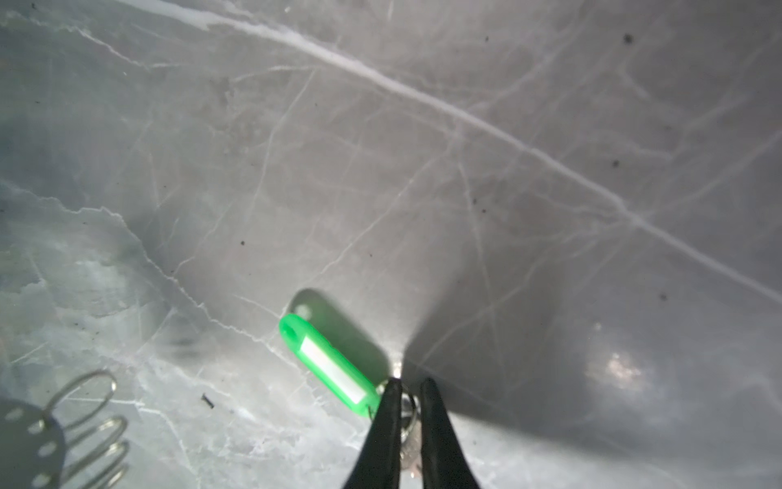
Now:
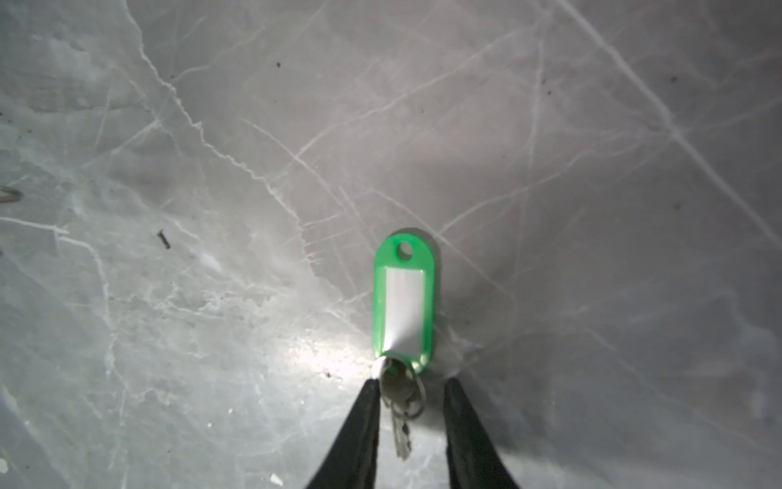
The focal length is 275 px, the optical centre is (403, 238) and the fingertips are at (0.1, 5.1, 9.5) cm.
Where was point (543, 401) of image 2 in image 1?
out of view
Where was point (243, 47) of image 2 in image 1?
[213, 235]
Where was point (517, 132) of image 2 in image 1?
[465, 255]
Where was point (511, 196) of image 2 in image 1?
[479, 318]
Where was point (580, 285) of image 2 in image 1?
[579, 393]
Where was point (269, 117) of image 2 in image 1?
[250, 288]
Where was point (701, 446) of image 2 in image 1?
out of view
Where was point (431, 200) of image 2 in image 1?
[404, 335]
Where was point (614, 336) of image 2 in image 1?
[633, 441]
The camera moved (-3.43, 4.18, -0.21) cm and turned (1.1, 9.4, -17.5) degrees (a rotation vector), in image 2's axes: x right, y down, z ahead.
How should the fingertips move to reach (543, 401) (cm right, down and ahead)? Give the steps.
Match in image 1: out of view, so can't triangulate
Depth by eye ≈ 9.3 cm
Right of the camera ≈ 4.7 cm
Down from the camera ≈ 5.2 cm
Offset = (right, down, depth) − fingertips = (4.7, 5.2, 9.3) − (0.1, 5.1, 9.5) = (4.6, 0.1, -0.2) cm
If I closed now, would that point be between the fingertips? maybe
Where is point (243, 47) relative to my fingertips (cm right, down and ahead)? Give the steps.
Match in image 1: (213, 235)
Lens distortion: small, but non-square pixels can throw off triangulation
Depth by eye ≈ 10.5 cm
Right of the camera ≈ -6.2 cm
Down from the camera ≈ -6.8 cm
Offset = (right, down, depth) − fingertips = (-6.2, -6.8, 10.5) − (0.1, 5.1, 9.5) = (-6.3, -11.9, 1.0) cm
If I closed now, would that point be between the fingertips? no
